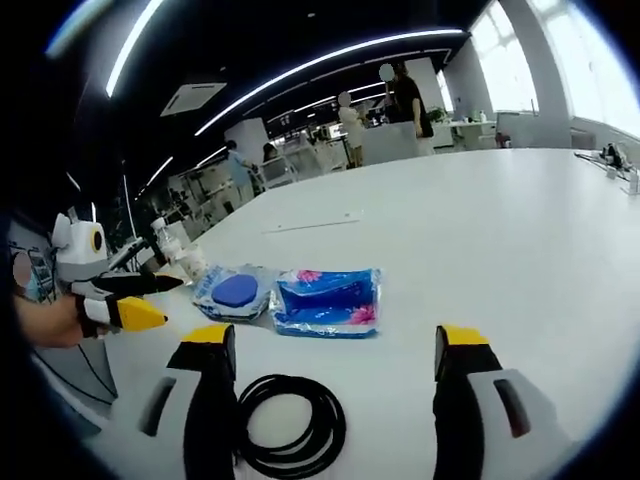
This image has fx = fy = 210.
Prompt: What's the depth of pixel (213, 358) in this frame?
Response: about 65 millimetres

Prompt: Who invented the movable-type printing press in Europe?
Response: Johannes Gutenberg introduced it in the fifteenth century.

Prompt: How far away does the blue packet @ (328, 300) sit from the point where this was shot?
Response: about 244 millimetres

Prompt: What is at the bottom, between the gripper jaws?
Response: It is a coiled black cable or cord.

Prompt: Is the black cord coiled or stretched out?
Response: Coiled up

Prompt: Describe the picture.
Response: A gripper with yellow-tipped jaws faces a white table holding blue packets and a black coil, with people in an office behind.

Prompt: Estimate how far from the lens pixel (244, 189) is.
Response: about 3643 millimetres

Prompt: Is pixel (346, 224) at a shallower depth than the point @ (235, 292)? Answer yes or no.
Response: no

